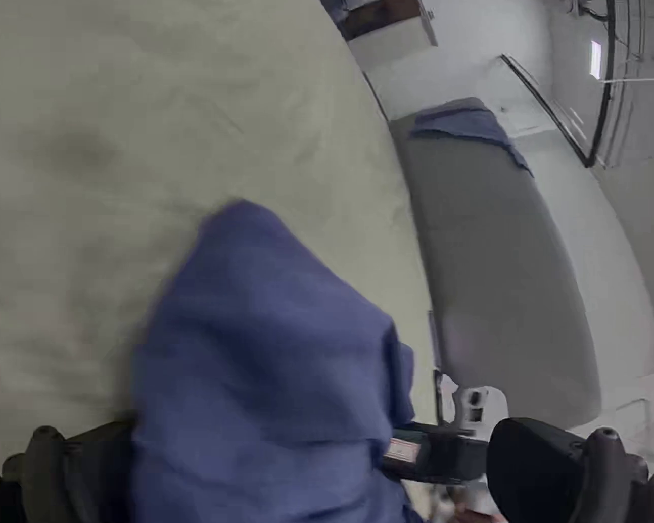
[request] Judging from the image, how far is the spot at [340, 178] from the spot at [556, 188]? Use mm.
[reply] Around 8260 millimeters.
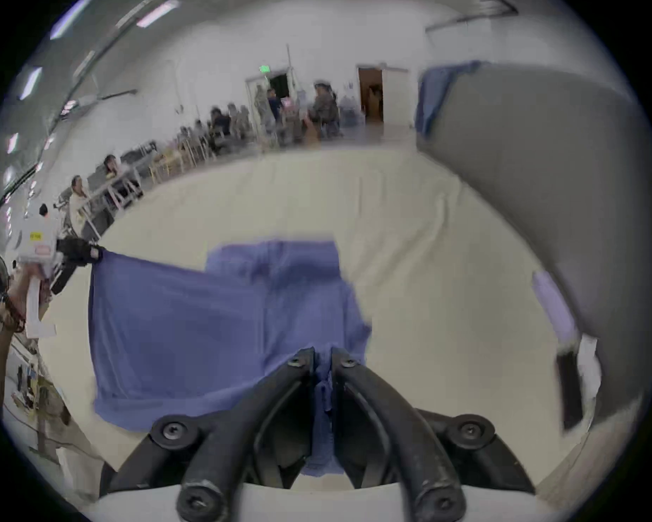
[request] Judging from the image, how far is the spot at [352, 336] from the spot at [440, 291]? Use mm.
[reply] Around 185 millimeters.
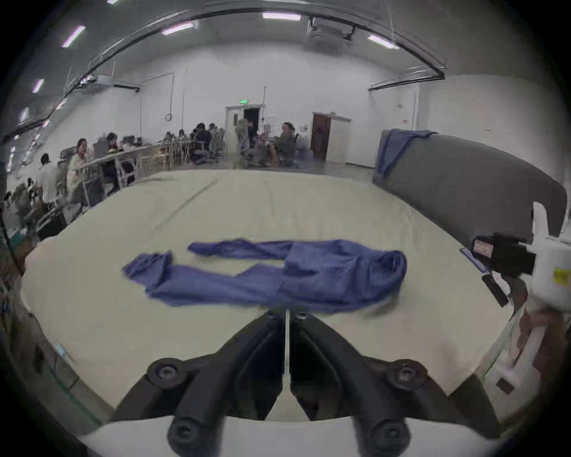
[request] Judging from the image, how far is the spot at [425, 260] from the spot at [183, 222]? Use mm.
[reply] Around 806 millimeters.
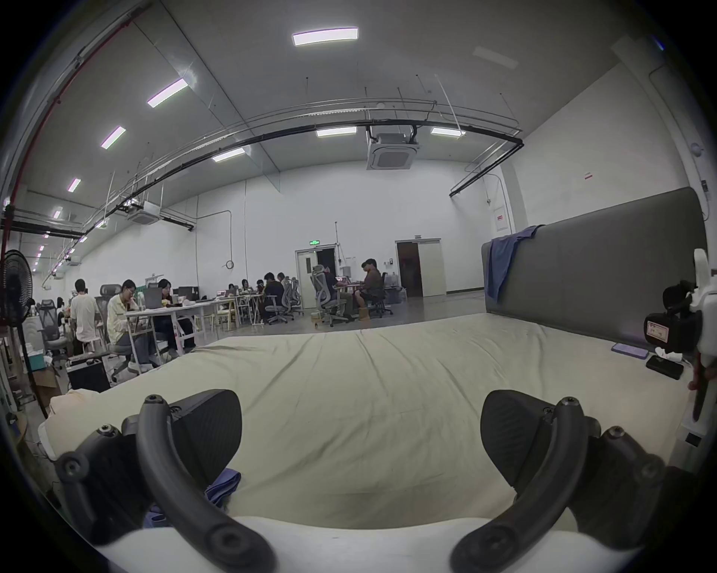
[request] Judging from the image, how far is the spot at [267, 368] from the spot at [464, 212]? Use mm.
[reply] Around 8580 millimeters.
